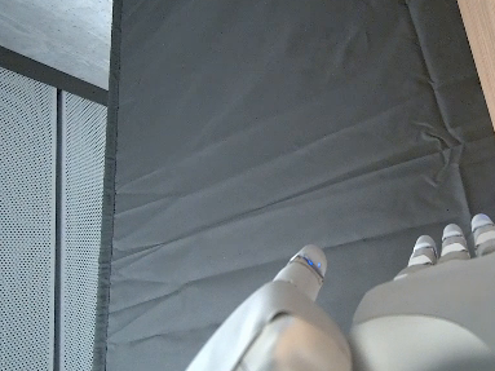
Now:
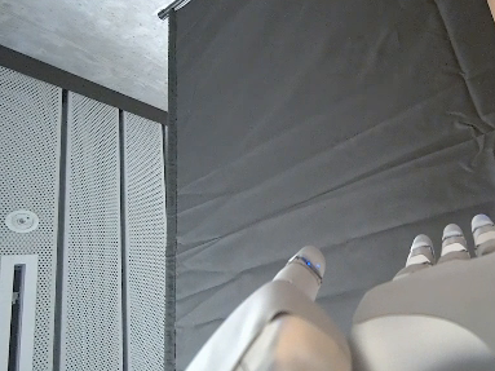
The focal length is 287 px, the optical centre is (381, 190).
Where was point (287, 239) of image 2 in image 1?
[238, 250]
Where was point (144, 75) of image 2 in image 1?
[88, 53]
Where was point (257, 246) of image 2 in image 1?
[205, 255]
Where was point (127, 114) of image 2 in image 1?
[67, 95]
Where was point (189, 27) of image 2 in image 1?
[137, 4]
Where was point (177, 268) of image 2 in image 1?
[112, 276]
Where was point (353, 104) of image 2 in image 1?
[316, 105]
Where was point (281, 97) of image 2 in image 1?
[238, 92]
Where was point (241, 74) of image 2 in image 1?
[194, 63]
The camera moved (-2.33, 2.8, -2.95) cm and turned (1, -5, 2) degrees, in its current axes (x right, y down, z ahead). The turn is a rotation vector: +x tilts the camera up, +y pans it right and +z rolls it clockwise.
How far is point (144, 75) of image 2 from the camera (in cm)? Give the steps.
Match in image 1: (88, 53)
Lens distortion: small, but non-square pixels can throw off triangulation
Estimated depth ≈ 133.6 cm
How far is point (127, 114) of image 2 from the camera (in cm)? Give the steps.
Match in image 1: (67, 95)
Lens distortion: small, but non-square pixels can throw off triangulation
Estimated depth ≈ 140.2 cm
